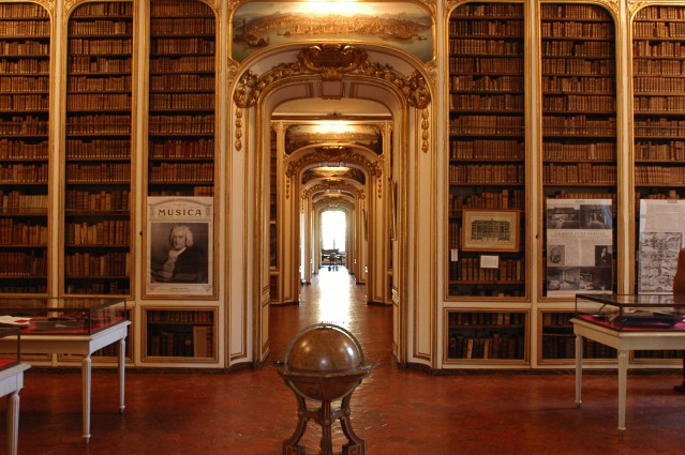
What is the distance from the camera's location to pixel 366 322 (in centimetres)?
1170

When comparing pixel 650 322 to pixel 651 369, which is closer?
pixel 650 322

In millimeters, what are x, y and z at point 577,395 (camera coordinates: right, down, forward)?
(2171, 1559, 5870)

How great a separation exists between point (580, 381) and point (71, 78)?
21.2ft

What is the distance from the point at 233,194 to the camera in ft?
24.3

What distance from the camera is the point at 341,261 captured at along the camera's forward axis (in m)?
39.3

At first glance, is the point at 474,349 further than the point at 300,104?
No

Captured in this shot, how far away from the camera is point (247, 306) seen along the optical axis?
7.52 m

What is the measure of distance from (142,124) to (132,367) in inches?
112

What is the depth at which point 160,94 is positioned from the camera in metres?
7.46

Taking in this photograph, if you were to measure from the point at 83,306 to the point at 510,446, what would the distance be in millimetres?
3381

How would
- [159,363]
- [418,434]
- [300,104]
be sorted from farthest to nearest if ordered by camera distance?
[300,104], [159,363], [418,434]

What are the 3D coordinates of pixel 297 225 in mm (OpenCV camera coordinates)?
(-1142, -52, 15866)

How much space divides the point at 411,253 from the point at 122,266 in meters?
3.45

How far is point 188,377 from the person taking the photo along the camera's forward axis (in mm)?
7058

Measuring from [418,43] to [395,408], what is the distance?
4180 mm

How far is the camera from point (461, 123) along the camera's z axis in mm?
7528

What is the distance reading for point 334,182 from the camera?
75.6 feet

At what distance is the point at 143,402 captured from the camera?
5894mm

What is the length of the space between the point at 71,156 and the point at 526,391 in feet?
18.9

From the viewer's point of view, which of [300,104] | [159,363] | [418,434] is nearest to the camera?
[418,434]

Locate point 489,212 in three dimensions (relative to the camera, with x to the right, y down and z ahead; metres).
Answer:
(1.72, -0.17, 7.41)

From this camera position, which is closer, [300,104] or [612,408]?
[612,408]
